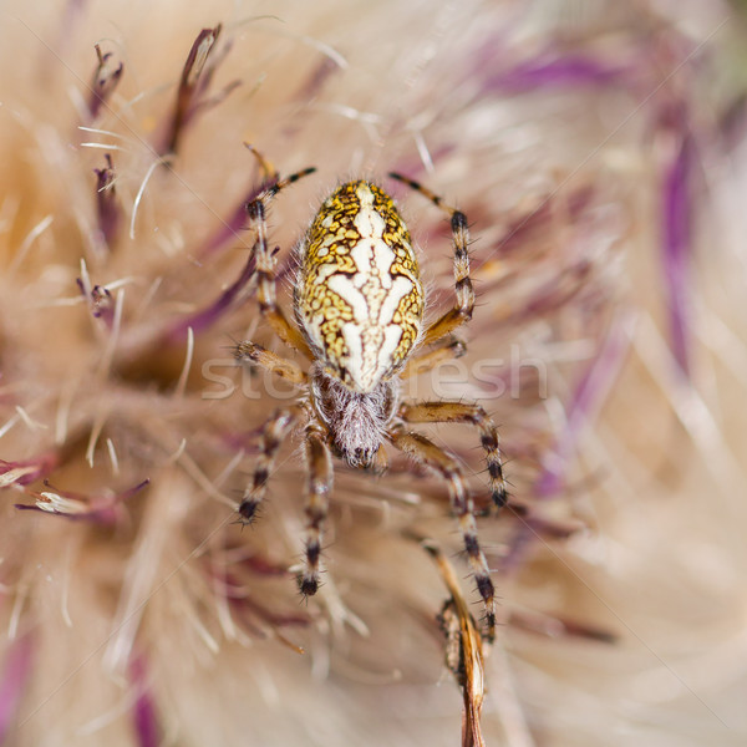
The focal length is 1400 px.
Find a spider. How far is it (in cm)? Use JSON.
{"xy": [362, 357], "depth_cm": 5.3}
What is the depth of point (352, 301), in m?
0.052
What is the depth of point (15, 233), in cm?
5.7
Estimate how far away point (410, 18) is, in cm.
6.3
